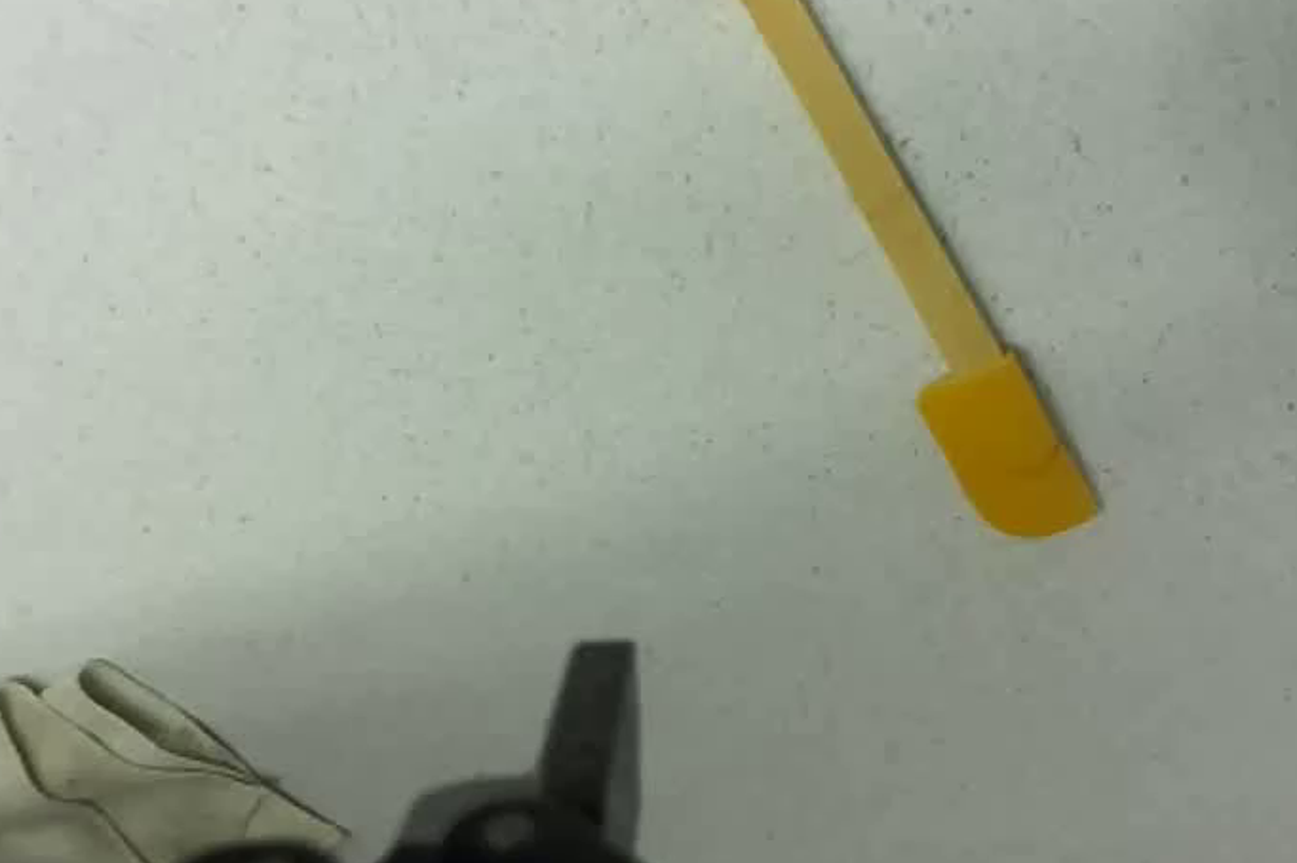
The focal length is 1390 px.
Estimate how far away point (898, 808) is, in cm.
56.1
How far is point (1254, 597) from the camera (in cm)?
48.4
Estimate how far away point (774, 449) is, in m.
0.474
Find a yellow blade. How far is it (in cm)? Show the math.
Location: (982, 407)
Edge pixels: (959, 480), (1053, 428)
Size in the image = sqrt((1053 - 959)^2 + (480 - 428)^2) = 107 px
Physical size ≈ 3.5 cm
Distance from the camera = focal length * physical size / size in the image = 1390 * 3.5 / 107 = 45.5 cm
